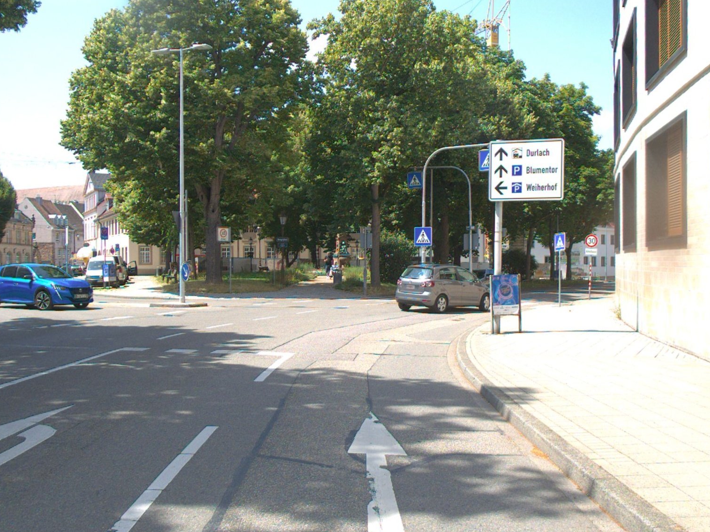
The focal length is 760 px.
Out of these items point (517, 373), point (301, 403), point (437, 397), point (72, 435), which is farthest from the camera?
point (517, 373)

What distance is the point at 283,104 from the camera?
3656 cm

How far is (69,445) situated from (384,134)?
104 feet

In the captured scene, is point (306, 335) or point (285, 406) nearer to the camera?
point (285, 406)

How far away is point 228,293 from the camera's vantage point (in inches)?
1399

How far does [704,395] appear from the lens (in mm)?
8271

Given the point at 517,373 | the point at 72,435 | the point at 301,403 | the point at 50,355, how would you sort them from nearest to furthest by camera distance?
1. the point at 72,435
2. the point at 301,403
3. the point at 517,373
4. the point at 50,355

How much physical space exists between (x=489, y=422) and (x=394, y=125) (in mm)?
30024

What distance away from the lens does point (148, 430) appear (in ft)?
23.4

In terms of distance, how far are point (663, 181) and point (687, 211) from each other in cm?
301

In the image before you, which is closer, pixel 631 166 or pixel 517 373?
pixel 517 373

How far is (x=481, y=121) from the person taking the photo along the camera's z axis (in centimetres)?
4790

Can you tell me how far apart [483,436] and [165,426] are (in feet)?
9.96

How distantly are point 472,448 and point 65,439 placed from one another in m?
3.59

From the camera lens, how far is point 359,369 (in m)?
11.5

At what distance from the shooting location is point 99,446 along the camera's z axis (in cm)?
649

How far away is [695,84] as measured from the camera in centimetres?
1202

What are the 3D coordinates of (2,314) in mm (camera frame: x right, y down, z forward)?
(-10712, 1393, 22834)

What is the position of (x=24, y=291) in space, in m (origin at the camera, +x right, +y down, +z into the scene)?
(-10.89, 0.81, 24.78)

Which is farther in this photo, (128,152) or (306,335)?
(128,152)

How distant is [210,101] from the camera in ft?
114

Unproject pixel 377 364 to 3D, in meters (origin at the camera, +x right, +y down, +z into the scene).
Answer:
(0.36, 1.52, 12.24)

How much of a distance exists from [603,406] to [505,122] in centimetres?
4197
